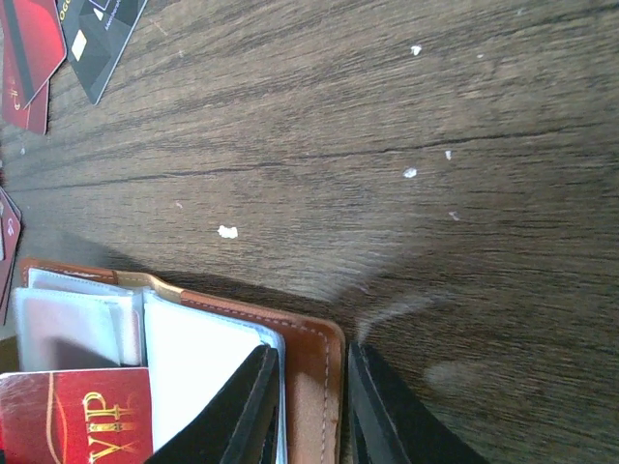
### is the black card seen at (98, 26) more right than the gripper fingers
No.

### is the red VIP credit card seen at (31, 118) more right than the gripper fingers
No.

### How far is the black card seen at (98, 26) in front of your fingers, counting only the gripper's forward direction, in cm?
10.1cm.

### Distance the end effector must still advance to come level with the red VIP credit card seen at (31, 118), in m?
0.126m.

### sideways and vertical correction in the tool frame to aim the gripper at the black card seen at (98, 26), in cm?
8.9cm to the left and 8.3cm up.

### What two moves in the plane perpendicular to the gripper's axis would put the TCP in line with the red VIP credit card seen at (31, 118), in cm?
14.6cm to the left and 4.3cm up.

